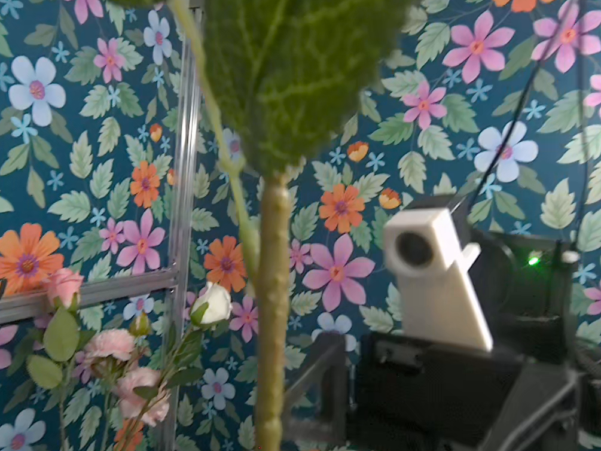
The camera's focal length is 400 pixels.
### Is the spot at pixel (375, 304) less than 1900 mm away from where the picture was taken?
Yep

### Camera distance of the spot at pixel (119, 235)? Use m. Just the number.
0.744

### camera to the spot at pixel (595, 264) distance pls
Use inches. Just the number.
25.7

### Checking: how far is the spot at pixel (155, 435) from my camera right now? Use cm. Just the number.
89.3

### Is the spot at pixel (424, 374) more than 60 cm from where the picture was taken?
Nope

